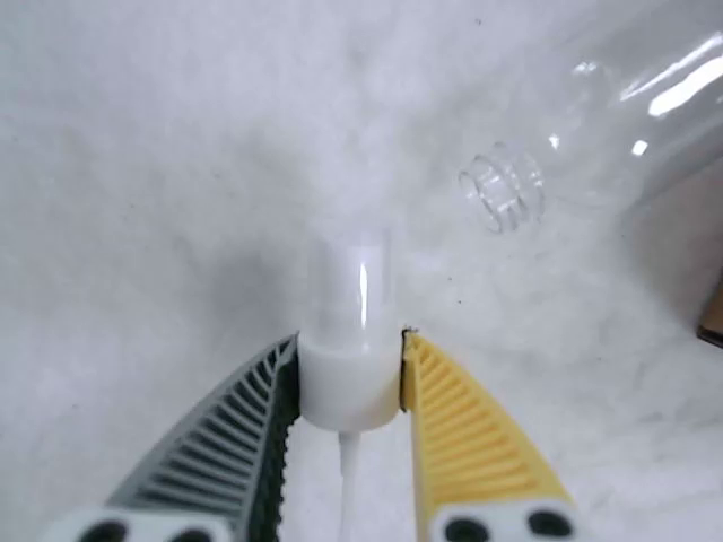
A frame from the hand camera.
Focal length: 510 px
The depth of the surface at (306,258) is 0.147 metres.
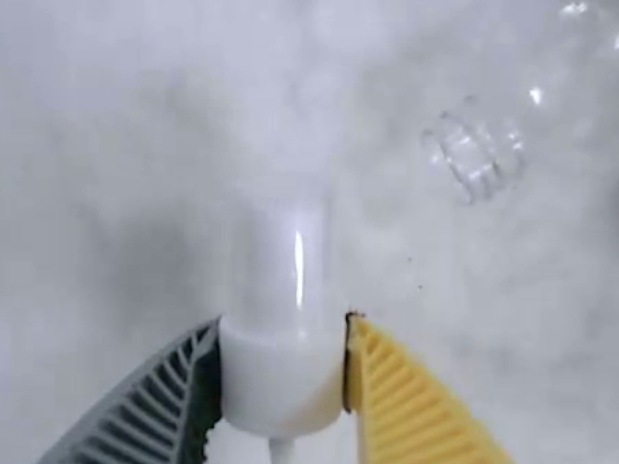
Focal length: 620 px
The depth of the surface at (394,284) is 0.153 metres.
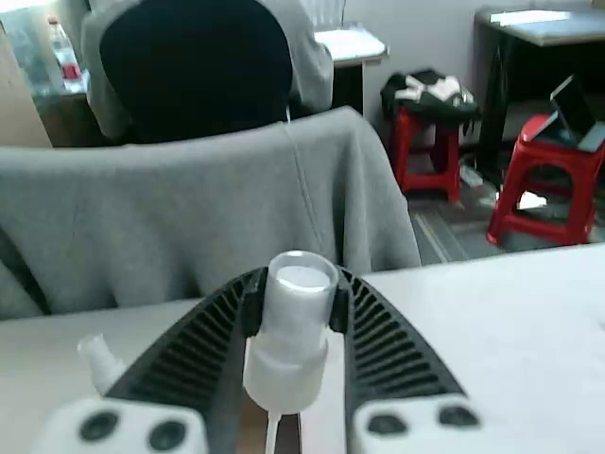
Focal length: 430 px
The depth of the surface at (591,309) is 0.451 metres.
